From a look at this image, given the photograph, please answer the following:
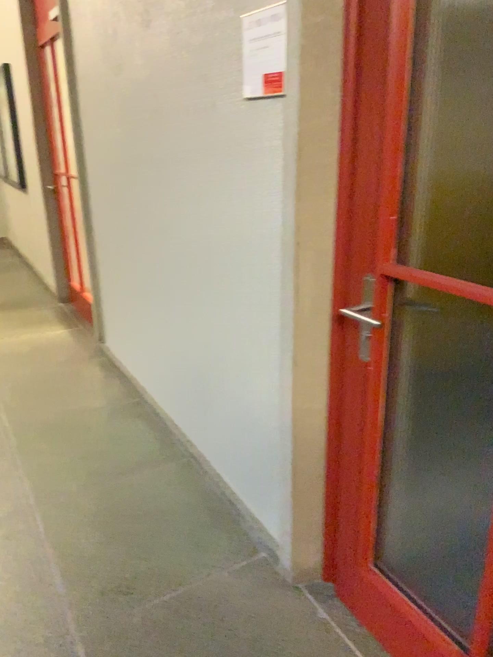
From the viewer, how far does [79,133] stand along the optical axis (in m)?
3.34

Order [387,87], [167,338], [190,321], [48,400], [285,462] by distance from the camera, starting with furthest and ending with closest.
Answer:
1. [48,400]
2. [167,338]
3. [190,321]
4. [285,462]
5. [387,87]

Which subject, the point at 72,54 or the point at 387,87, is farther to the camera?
the point at 72,54

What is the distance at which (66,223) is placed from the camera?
14.5 ft

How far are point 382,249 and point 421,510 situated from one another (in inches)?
45.3

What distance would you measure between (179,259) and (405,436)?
3.69 feet

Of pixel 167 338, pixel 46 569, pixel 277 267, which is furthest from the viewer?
pixel 167 338

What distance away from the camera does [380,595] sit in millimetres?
1517

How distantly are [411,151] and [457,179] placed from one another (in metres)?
1.29

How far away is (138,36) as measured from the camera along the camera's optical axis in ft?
7.30

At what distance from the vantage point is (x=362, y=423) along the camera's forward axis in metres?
1.46

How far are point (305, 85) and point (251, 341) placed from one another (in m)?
0.83

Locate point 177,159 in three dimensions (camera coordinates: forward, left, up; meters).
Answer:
(2.10, 0.26, 0.63)

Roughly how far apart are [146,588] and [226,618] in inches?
11.4

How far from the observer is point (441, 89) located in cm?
227

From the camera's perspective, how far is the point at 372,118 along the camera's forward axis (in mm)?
1241

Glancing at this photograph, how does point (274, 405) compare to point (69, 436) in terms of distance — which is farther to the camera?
point (69, 436)

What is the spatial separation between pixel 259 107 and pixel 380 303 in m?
0.65

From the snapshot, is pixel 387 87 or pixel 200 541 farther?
pixel 200 541

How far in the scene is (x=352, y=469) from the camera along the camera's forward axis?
1523mm

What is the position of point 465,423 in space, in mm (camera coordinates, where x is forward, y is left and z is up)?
(2111, -849, -396)

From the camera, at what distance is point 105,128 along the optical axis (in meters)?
2.86

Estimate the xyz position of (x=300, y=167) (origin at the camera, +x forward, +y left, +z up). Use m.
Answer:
(1.39, -0.14, 0.39)
